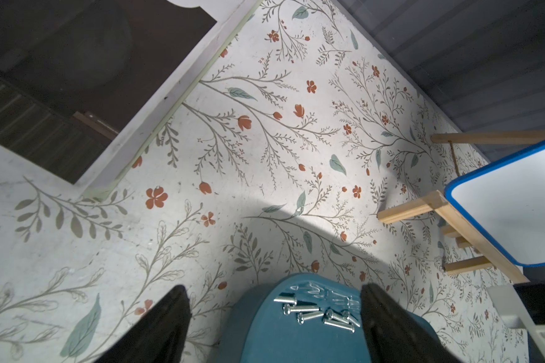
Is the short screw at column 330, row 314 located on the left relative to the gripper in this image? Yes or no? no
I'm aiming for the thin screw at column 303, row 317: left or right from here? Right, as far as I can tell.
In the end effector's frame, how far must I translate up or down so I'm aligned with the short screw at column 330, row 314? It's 134 millimetres down.
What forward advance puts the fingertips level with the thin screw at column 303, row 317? About 63 millimetres along the axis.
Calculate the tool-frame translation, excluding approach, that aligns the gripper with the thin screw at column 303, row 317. Go 30 millimetres right and 122 millimetres down.
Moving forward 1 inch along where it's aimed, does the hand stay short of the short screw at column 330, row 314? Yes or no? yes
